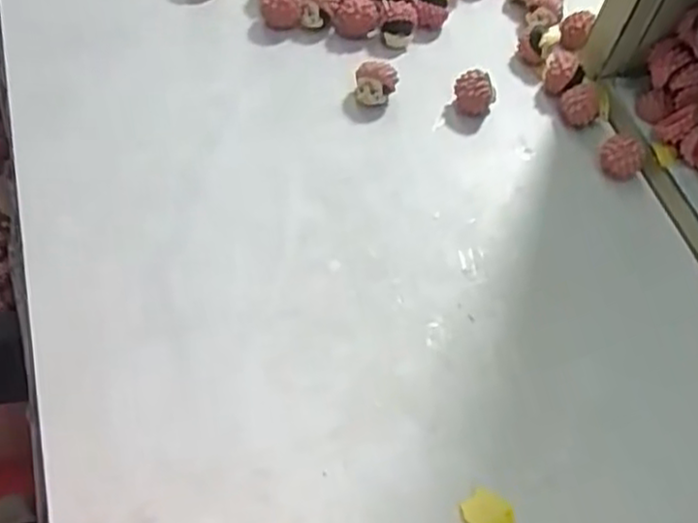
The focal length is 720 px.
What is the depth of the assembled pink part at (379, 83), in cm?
35.1
